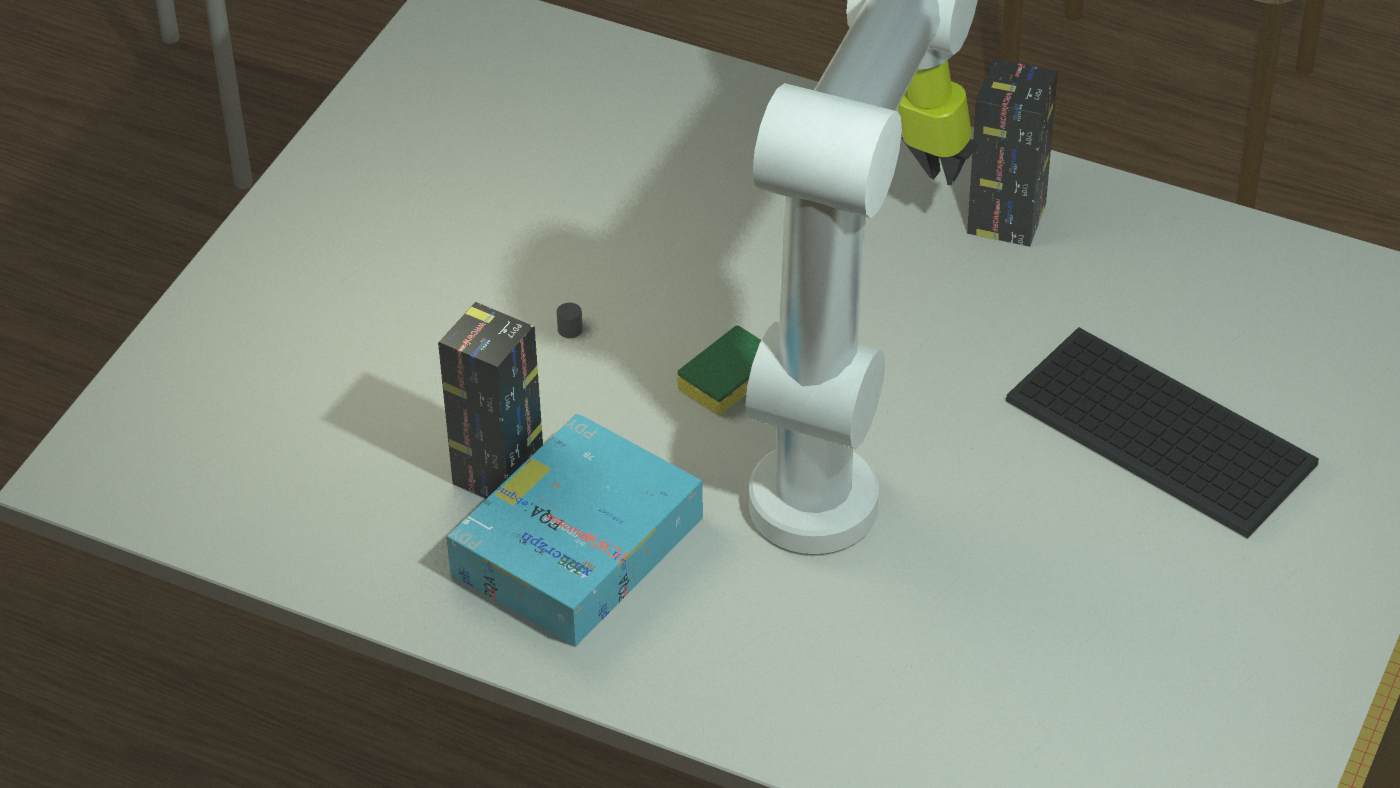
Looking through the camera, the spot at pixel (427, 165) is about 3.61 m away.
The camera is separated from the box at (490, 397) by 3.14 m.
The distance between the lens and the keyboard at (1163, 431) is 3.29 m.
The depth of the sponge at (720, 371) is 3.34 m.
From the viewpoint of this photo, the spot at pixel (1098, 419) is 3.30 m away.
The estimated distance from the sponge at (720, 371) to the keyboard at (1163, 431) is 0.46 m.
